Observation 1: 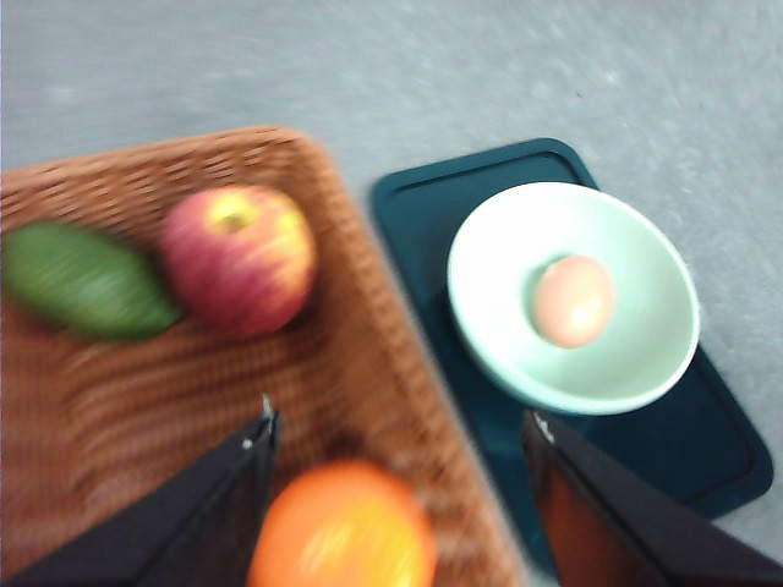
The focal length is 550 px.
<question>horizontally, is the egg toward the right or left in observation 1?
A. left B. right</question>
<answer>B.</answer>
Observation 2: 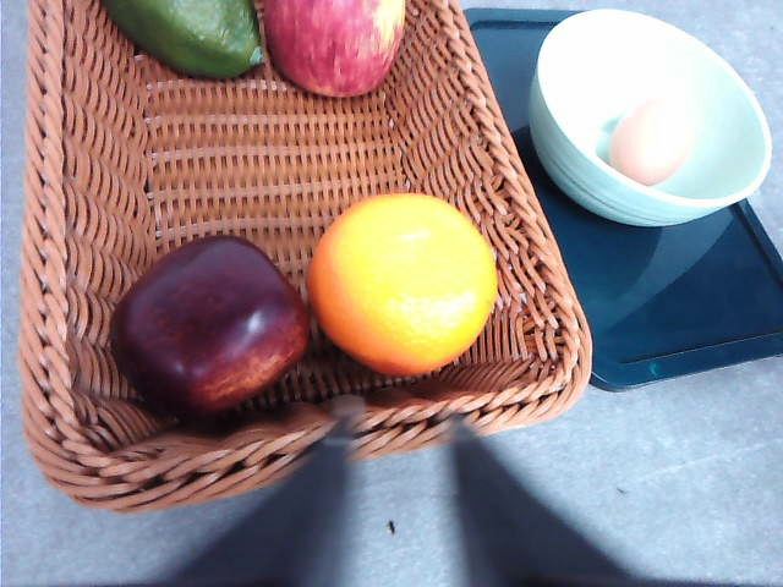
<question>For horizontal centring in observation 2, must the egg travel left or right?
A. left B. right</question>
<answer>A.</answer>
